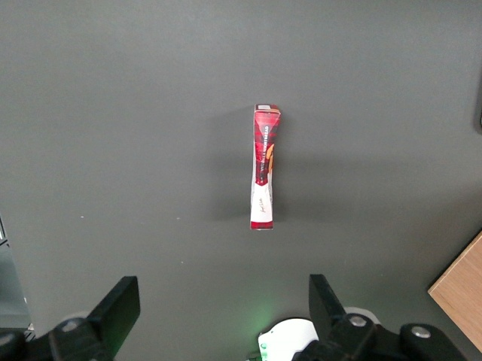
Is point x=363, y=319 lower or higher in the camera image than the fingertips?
lower
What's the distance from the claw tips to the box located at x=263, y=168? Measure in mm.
328 mm
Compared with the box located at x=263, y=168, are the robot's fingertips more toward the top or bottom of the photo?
bottom
